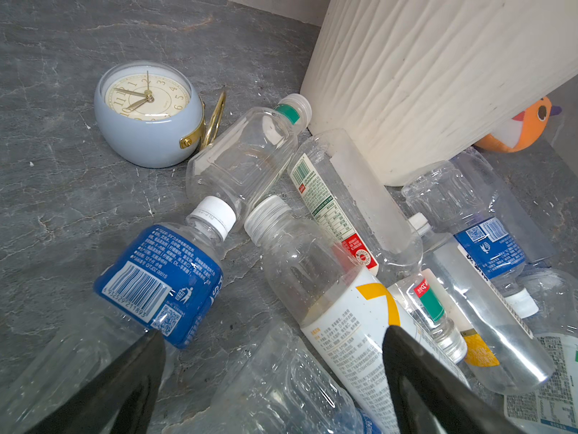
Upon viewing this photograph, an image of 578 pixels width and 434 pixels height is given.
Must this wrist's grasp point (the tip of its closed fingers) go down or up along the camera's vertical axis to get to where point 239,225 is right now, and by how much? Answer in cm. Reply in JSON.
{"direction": "up", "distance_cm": 4.1}

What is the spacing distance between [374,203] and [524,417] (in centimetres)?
20.7

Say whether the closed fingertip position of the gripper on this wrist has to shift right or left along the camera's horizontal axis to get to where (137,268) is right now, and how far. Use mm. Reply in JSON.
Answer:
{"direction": "left", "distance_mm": 76}

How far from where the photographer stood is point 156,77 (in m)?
0.21

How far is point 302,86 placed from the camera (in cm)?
33.5

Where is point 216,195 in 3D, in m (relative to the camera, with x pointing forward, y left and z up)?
(0.184, 0.056, 0.016)

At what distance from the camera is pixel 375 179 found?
22.7cm

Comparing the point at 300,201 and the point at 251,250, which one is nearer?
the point at 251,250

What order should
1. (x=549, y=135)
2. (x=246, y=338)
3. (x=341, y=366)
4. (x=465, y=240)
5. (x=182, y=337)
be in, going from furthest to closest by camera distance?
(x=549, y=135)
(x=465, y=240)
(x=246, y=338)
(x=341, y=366)
(x=182, y=337)

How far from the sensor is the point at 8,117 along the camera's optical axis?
19.3 cm

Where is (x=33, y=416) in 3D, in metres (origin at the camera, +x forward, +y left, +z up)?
(0.134, 0.144, -0.105)

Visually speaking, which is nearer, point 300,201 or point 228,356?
point 228,356

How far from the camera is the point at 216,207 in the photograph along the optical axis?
0.18 metres

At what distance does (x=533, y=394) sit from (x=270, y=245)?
0.25m

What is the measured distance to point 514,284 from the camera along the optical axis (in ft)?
0.86

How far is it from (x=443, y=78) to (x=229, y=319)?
252 millimetres

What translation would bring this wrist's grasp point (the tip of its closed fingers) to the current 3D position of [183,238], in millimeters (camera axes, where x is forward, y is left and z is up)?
(47, 57, 35)

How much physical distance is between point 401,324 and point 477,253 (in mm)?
149

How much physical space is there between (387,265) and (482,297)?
0.09 metres

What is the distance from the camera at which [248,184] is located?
18.6cm

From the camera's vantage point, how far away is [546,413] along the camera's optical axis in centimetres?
21.2

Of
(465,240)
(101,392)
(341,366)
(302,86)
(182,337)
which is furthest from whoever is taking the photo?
(302,86)

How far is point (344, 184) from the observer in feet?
0.70

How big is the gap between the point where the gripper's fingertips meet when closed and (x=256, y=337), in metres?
0.11

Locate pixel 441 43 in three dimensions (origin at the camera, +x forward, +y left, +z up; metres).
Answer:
(0.186, -0.116, 0.123)

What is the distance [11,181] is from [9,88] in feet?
0.32

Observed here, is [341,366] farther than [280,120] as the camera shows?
No
